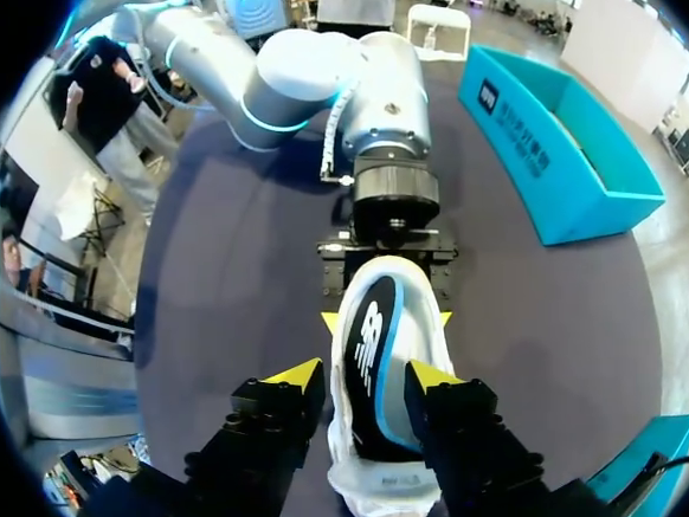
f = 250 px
> The insole located at 369,360 is how far from the camera? (Unit: centimetres)
approx. 14.8cm
> Work out whether the surface at 534,350 or the surface at 341,338 is the more distant one.
the surface at 534,350
> farther from camera: the surface at 548,437 than the surface at 456,121? Write 1 for yes and 0 for no.
0
> please estimate depth for the surface at 529,364
(Unit: centimetres)
approx. 21.6cm
> So how far is the insole located at 369,360 from the surface at 456,121? (Unit: centimetres)
approx. 44.2cm
> I'd like the distance from the camera to the surface at 471,266. (Unit: centimetres)
approx. 27.3cm
> Could you tell me how far apart the surface at 341,338 and the surface at 548,437 really are? (Unit: centimetres)
approx. 30.4cm
